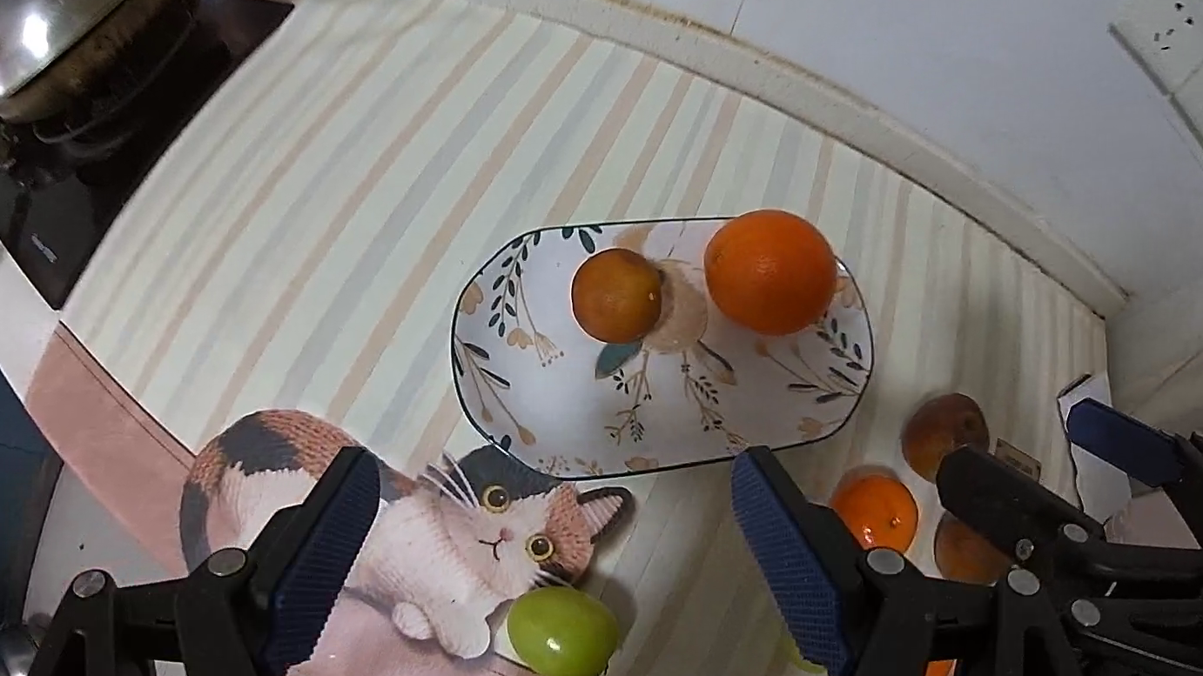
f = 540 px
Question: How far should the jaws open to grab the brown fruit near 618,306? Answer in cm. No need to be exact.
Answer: 5cm.

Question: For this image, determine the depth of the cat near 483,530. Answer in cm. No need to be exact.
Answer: 29cm.

